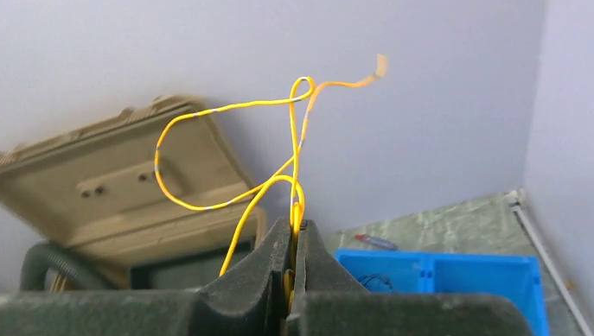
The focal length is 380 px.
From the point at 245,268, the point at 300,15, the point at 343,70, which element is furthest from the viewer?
the point at 343,70

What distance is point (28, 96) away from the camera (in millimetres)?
568

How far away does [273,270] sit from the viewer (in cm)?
8.8

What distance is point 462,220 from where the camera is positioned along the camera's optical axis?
28.12 inches

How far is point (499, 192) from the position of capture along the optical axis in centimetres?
72.6

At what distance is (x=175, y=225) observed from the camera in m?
0.721

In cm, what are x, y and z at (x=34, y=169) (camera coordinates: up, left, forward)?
(-0.3, 45.6, 66.2)

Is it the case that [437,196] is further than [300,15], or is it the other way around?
[437,196]

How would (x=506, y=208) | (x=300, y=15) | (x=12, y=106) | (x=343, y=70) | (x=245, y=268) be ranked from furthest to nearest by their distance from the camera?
1. (x=506, y=208)
2. (x=12, y=106)
3. (x=343, y=70)
4. (x=300, y=15)
5. (x=245, y=268)

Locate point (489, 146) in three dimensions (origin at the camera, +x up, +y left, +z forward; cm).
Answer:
(3.8, -33.8, 64.3)

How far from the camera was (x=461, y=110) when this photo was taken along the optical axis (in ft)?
1.934

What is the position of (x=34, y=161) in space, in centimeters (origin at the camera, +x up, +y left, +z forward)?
(1.1, 42.8, 62.2)

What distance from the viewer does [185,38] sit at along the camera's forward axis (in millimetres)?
513

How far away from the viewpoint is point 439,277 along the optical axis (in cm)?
58.7

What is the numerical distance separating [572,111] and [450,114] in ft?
0.548

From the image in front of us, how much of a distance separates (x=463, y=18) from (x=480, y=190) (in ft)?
1.202

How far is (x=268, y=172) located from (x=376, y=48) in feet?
0.967

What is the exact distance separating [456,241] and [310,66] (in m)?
0.428

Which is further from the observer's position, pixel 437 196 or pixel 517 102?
pixel 437 196

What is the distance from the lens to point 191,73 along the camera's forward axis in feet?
1.806

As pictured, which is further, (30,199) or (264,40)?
(30,199)

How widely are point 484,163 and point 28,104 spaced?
761 millimetres

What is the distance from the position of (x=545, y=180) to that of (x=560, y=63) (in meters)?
0.224
